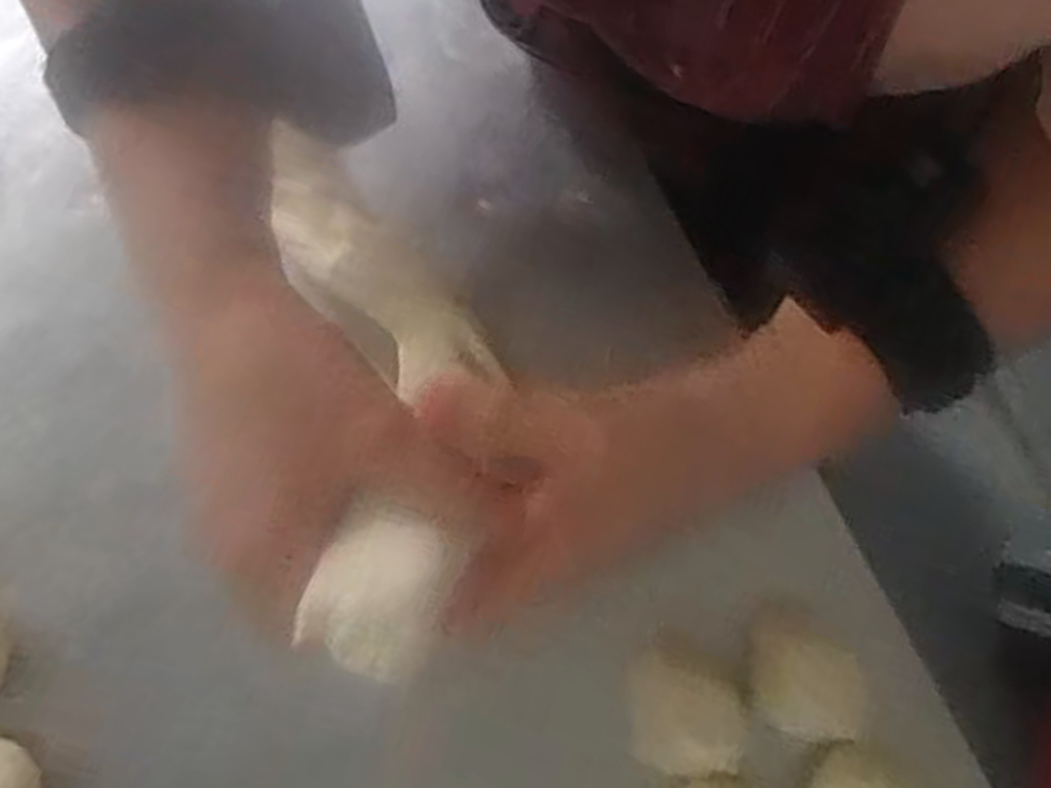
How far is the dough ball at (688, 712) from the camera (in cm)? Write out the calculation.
Endpoints: (684, 646), (684, 780)
Physical size: about 5.1 cm
Apparent size = 780 - 646 = 134 px
Focal length: about 980 px
Distance from the camera = focal length * physical size / apparent size = 980 * 5.1 / 134 = 37.3 cm
